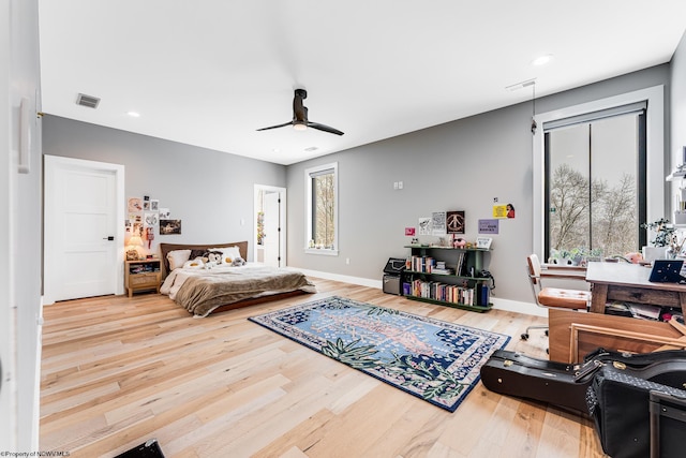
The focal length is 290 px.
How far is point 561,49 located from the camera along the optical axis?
2.69 meters

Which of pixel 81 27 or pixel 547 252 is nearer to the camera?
pixel 81 27

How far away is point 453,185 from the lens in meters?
4.43

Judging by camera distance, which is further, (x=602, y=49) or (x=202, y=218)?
(x=202, y=218)

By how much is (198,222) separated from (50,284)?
2.23 metres

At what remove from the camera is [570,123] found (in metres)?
3.54

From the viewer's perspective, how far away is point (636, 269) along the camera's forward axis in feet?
7.72

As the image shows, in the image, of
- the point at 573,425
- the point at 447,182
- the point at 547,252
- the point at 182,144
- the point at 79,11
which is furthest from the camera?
the point at 182,144

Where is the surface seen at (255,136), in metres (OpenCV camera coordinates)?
(-1.51, -1.59, 5.06)

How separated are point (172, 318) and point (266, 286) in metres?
1.23

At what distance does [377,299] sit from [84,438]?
353cm

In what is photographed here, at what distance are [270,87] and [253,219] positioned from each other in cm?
363

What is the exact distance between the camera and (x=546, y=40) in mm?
2555

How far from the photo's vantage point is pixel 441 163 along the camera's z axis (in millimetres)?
4570

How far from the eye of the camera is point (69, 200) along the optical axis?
14.4 feet

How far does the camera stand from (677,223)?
2168mm

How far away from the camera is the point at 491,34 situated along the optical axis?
2494 mm

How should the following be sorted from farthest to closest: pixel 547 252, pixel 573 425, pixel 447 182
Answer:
pixel 447 182
pixel 547 252
pixel 573 425

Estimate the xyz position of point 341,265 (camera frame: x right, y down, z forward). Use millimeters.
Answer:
(-33, 753, 6055)

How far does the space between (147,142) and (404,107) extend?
433 centimetres

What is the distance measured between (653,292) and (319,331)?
102 inches

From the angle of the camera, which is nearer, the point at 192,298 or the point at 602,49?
the point at 602,49

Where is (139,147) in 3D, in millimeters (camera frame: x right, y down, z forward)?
(-3437, -1378, 4961)
